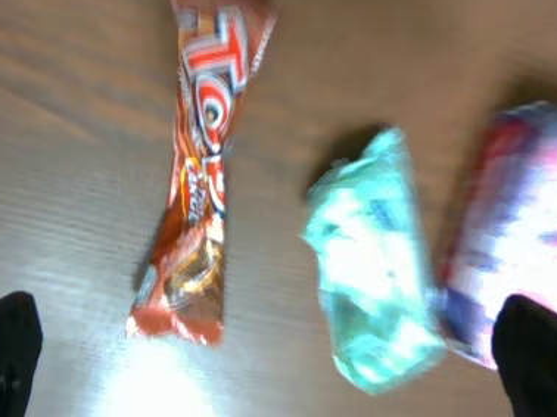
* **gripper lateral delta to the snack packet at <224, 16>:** 0.016m to the left
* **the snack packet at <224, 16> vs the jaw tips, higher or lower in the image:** higher
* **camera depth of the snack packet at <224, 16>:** 0.210m
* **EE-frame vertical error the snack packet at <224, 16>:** 0.033m up
